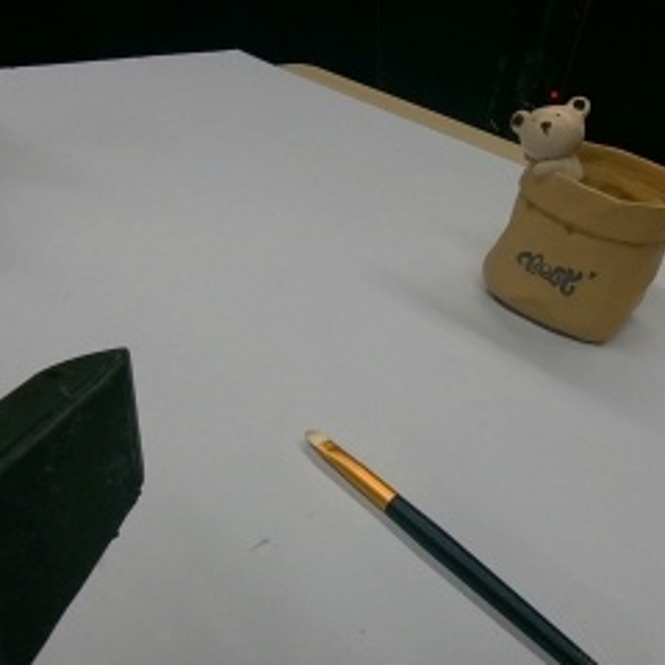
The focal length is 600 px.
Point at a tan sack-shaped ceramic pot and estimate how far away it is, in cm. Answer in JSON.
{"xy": [572, 259], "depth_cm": 27.9}
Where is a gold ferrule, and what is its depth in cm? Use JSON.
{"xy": [364, 480], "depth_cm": 21.0}
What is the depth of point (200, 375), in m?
0.25
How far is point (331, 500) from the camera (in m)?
0.21
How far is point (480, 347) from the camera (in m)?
0.29
